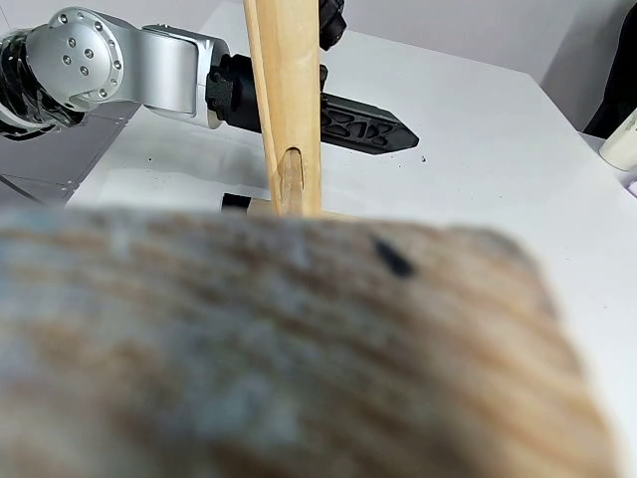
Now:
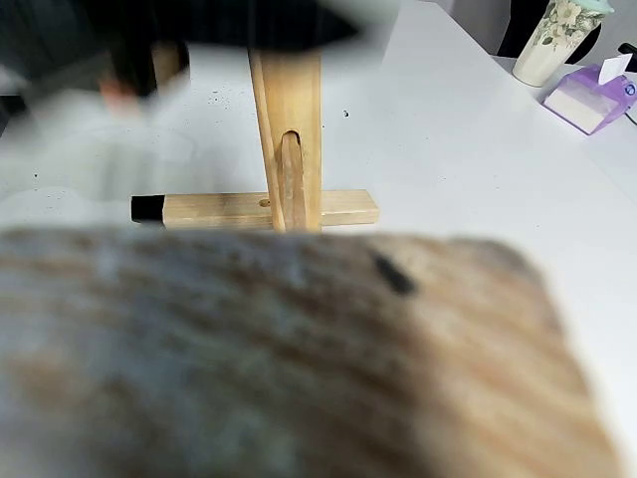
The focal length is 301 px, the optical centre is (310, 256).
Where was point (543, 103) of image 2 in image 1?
[628, 187]
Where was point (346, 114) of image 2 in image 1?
[424, 159]
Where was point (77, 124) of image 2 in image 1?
[191, 125]
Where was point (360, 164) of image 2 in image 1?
[429, 207]
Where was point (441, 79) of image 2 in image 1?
[523, 144]
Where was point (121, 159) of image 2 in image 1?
[221, 161]
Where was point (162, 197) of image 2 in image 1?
[249, 199]
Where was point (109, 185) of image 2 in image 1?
[207, 180]
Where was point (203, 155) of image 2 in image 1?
hidden
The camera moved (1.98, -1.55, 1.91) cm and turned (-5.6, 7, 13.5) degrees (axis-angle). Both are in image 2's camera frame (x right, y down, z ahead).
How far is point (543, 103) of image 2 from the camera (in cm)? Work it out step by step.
Match in image 1: (628, 187)
Lens distortion: small
With the camera's turn undone = (628, 187) rotated by (5.6, -7, -13.5) degrees = (543, 101)
Shift in y = 101 - 103 = -2 px, too small to triangulate
Depth by eye ≈ 53.0 cm
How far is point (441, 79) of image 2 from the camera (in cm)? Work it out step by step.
Match in image 1: (523, 144)
Lens distortion: small
With the camera's turn undone = (523, 144) rotated by (5.6, -7, -13.5) degrees = (447, 76)
Shift in x = 447 - 441 = 6 px, too small to triangulate
Depth by eye ≈ 53.2 cm
